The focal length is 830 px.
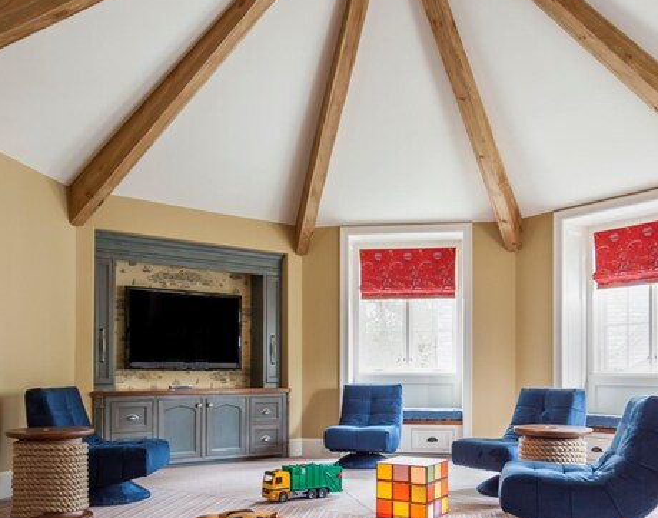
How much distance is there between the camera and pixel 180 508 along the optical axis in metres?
5.34

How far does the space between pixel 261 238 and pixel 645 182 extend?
3.48 metres

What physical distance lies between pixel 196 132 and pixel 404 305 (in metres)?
2.93

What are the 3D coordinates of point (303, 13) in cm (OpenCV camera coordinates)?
(-18, -172, 579)

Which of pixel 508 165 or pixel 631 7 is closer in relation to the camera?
pixel 631 7

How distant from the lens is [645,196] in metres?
6.79

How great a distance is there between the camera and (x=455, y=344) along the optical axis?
829cm

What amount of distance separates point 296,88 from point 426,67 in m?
1.03

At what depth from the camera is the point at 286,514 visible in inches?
204

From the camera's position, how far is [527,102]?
6.46 metres

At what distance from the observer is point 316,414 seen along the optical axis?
811 centimetres

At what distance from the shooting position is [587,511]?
410cm

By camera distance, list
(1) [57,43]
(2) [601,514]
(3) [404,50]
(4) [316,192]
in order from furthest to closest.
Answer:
(4) [316,192]
(3) [404,50]
(1) [57,43]
(2) [601,514]

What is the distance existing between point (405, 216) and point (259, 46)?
2.69 m

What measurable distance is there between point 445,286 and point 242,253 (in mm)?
2033

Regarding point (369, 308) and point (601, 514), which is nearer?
point (601, 514)

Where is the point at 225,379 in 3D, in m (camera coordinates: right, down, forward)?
(-1.00, 1.16, 8.04)

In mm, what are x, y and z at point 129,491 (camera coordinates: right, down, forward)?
(-1344, 1564, 5632)

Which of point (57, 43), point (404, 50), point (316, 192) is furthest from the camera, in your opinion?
point (316, 192)

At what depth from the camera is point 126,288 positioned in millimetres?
7308

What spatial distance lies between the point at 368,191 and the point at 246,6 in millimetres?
2800

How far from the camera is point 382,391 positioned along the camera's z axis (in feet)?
24.6

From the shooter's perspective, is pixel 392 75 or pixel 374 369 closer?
pixel 392 75
